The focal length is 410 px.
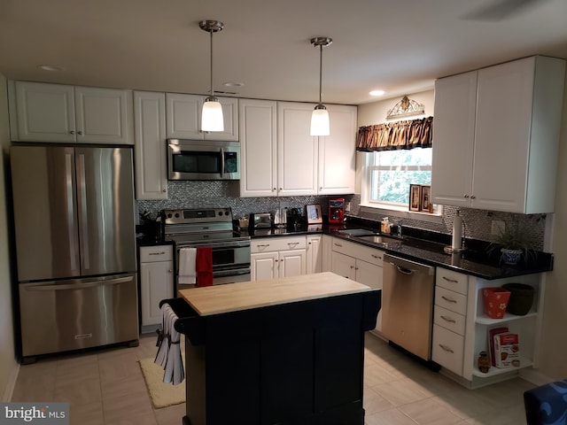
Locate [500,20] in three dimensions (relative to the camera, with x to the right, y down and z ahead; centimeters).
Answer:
(107, -94, 203)

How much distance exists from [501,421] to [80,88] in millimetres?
4118

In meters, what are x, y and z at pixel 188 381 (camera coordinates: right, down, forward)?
(-0.56, 0.98, 2.40)

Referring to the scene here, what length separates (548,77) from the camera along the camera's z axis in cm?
273

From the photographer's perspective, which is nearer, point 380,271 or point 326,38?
point 326,38

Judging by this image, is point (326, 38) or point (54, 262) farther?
point (54, 262)

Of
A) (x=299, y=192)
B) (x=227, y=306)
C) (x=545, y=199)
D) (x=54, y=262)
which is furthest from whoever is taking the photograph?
(x=299, y=192)

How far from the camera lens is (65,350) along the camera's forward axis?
11.4 feet

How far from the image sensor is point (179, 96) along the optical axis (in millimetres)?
4027

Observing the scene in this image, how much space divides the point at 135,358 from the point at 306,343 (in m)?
1.89

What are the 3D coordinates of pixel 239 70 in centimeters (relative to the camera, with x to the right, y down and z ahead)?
(-33, -107, 311)

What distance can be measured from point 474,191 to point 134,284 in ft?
9.60

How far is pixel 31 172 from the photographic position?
3.22 metres

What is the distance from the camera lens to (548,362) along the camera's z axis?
300cm

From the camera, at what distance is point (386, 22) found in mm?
2074

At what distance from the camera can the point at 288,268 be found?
14.7 feet

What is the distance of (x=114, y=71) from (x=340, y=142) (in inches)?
103

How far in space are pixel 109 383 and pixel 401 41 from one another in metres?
3.10

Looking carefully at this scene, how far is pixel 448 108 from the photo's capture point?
3.26m

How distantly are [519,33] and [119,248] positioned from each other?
3.26 metres

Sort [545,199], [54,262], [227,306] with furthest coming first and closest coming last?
[54,262]
[545,199]
[227,306]

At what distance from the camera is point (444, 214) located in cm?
379

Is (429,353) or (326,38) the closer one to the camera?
(326,38)
